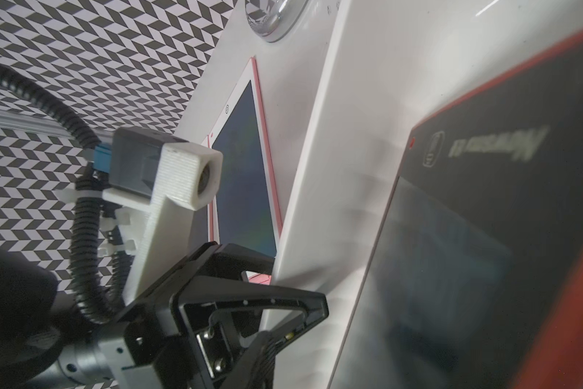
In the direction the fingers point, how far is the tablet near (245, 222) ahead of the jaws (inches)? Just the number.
7.7
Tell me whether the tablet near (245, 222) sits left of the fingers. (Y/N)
Y
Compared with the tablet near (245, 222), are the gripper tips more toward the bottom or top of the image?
bottom
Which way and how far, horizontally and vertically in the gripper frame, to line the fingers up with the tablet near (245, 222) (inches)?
2.9 to the left / 2.8 down
